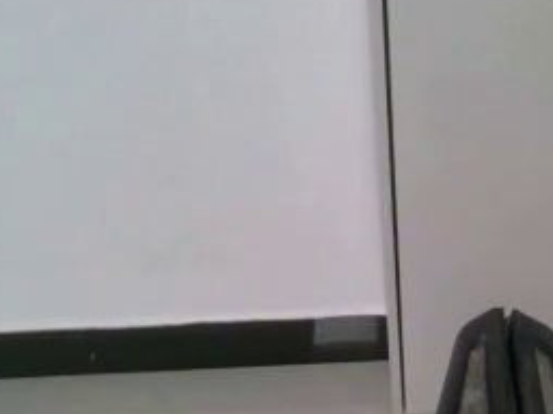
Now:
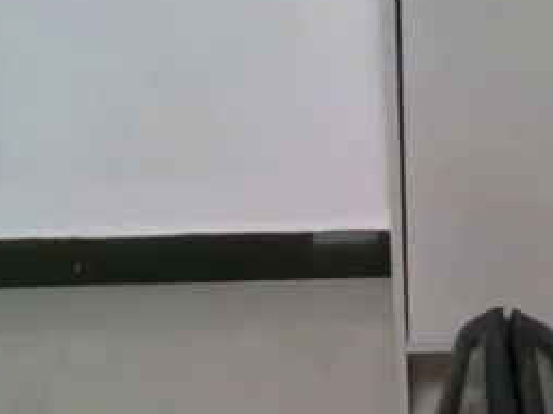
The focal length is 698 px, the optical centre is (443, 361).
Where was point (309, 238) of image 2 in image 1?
[311, 324]
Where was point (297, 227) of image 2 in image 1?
[298, 314]
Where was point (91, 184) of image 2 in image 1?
[109, 278]
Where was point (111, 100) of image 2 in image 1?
[131, 202]
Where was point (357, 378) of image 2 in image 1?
out of view
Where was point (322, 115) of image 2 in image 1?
[323, 211]
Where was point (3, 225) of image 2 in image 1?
[25, 318]
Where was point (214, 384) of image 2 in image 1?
out of view
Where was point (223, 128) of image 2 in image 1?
[232, 225]
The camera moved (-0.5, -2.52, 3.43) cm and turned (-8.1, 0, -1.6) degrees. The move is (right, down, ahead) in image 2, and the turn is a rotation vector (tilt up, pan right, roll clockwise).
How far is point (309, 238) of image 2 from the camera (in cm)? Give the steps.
Same point in image 1: (311, 324)
Lens distortion: small
With the camera's turn undone = (311, 324) rotated by (8.1, 0, 1.6) degrees = (311, 220)
Shift in y = 220 - 238 = -18 px
Pixels from centre = 220 - 361 = -141 px
Depth = (focal length × move down - pixels from centre × move ahead) / shift = (698 × (-2.52) - (-141) × 3.43) / (-18) = (-1758.96 - (-483.63)) / (-18) = -1275.33 / (-18) = 70.9 cm
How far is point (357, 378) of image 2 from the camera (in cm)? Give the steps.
Same point in image 1: out of view, so can't triangulate
Estimated depth ≈ 67.1 cm
